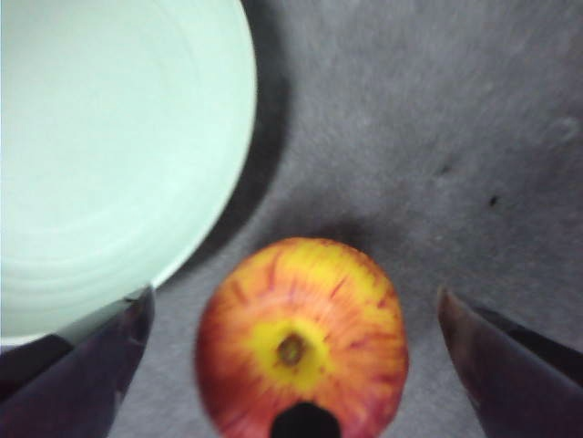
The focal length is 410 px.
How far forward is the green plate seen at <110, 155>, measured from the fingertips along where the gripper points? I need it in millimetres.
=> about 70 millimetres
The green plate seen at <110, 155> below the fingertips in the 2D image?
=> no
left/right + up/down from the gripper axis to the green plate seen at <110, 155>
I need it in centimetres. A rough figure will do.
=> 9 centimetres to the left, then 3 centimetres up
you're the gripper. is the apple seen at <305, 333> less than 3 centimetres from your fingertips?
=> yes
